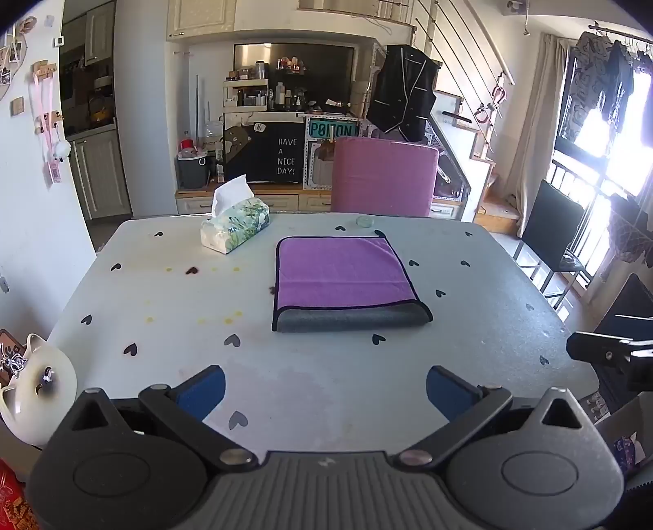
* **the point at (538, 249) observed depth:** 1.64 m
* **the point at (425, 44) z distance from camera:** 1.51 m
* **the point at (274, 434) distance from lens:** 0.39 m
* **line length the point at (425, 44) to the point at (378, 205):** 1.32 m
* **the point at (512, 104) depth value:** 2.16 m
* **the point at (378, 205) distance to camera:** 2.10 m
